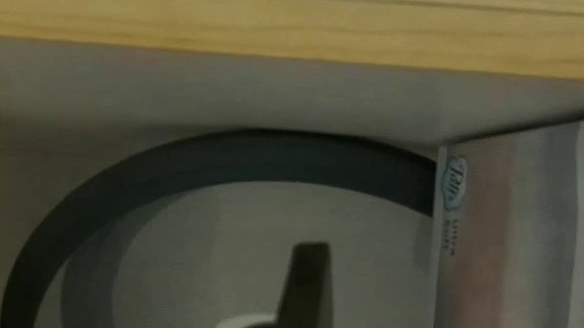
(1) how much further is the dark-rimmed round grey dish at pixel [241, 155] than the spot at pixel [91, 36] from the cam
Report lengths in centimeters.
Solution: The dark-rimmed round grey dish at pixel [241, 155] sits 9.6 centimetres further back.
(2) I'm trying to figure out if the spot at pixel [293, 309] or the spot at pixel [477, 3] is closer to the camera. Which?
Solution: It's the spot at pixel [293, 309].
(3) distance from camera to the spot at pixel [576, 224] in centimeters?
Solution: Close to 19.4 centimetres.
